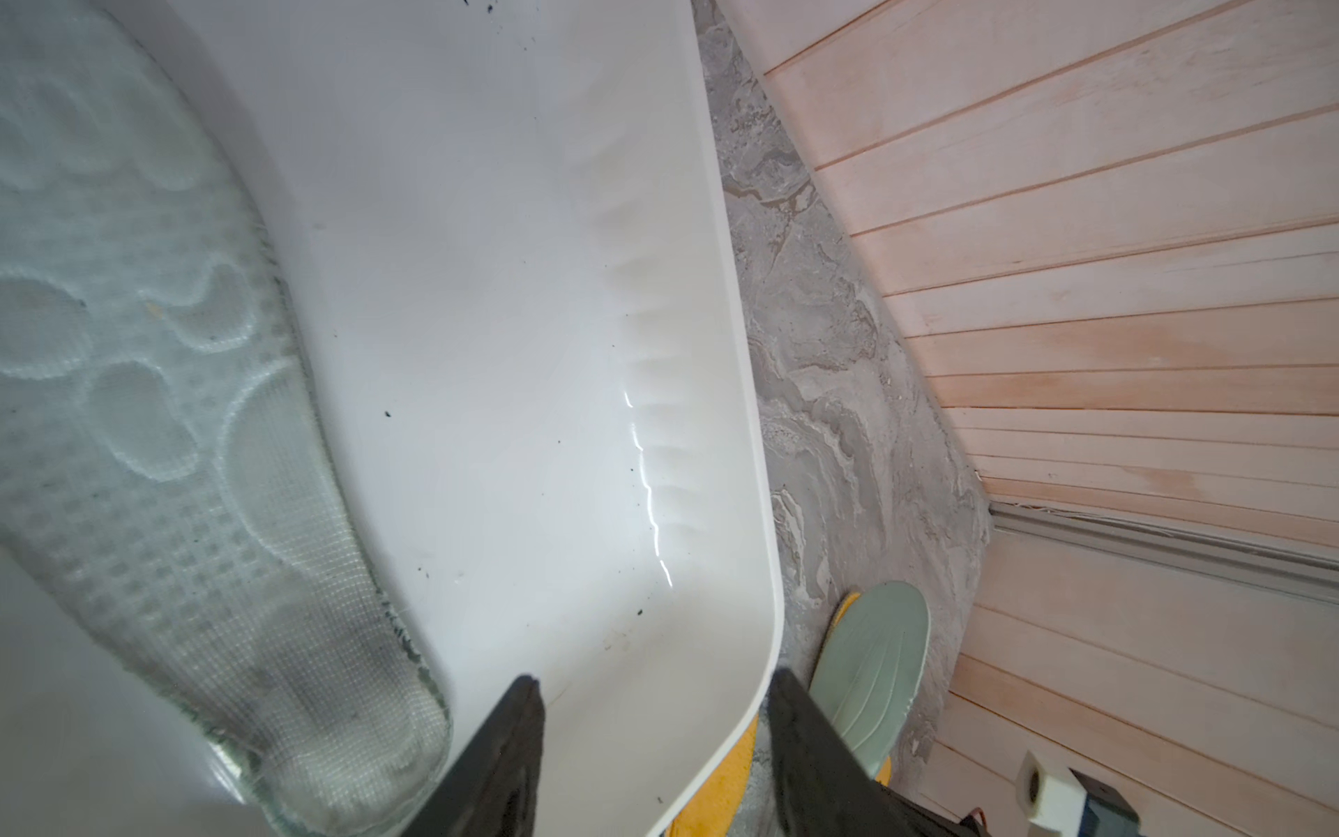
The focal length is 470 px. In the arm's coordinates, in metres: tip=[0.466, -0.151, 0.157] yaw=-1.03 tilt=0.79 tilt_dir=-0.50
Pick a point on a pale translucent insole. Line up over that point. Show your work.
Pale translucent insole: pixel (174, 518)
Where the gripper would land: (451, 534)
Gap right in the picture ≈ -0.079 m
Gap up in the picture ≈ 0.022 m
Picture right, in the arm's axes = (cos(yaw), sin(yaw)) = (cos(-1.03), sin(-1.03)) = (0.515, -0.857)
Picture up, in the arm's axes = (-sin(yaw), cos(yaw)) = (0.857, 0.515)
Move = gap right × picture right + gap up × picture up = -0.079 × (0.515, -0.857) + 0.022 × (0.857, 0.515) = (-0.022, 0.079) m
New position = tip + move = (0.466, -0.151) + (-0.022, 0.079) = (0.444, -0.072) m
Distance to move = √((-0.022)² + 0.079²) = 0.082 m
Lined up before the move (within 0.02 m)? 0.082 ≥ 0.02, so no
